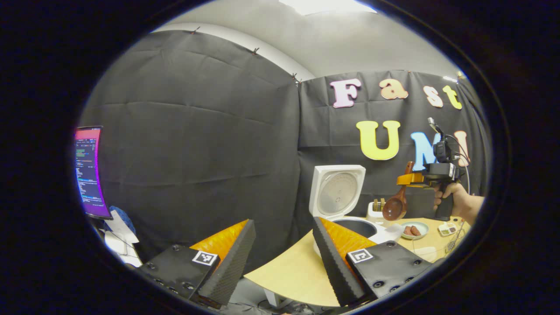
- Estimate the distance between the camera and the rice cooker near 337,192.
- ~22.4 inches.
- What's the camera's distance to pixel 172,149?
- ~19.8 inches.
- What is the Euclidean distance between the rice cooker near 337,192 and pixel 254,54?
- ~54.9 inches.
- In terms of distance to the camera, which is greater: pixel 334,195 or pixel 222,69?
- Pixel 222,69.
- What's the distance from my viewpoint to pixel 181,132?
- ~21.0 inches.
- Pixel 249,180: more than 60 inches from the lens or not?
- No.
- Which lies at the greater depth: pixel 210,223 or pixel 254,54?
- Pixel 254,54.
